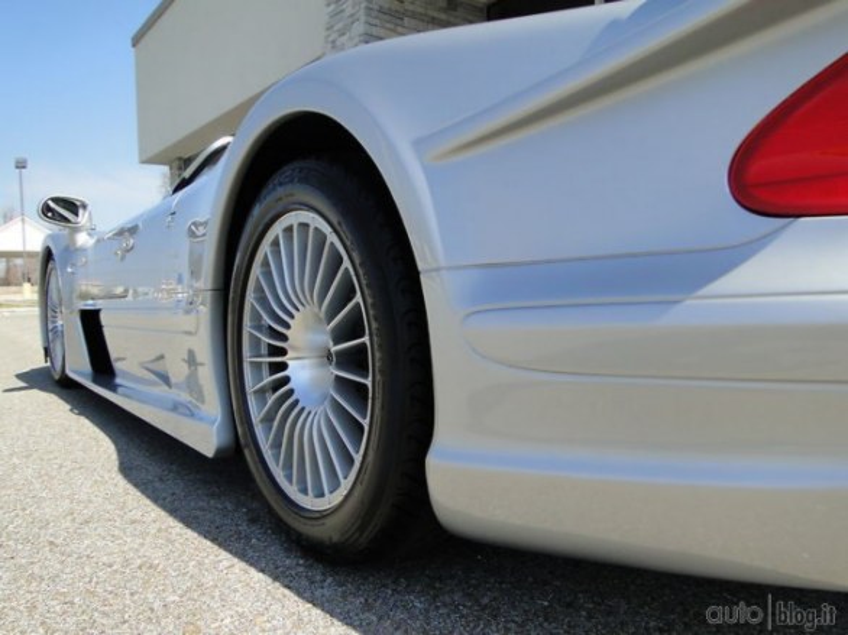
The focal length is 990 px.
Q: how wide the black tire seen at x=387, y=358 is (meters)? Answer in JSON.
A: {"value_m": 0.34}
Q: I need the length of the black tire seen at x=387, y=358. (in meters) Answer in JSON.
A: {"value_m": 0.69}
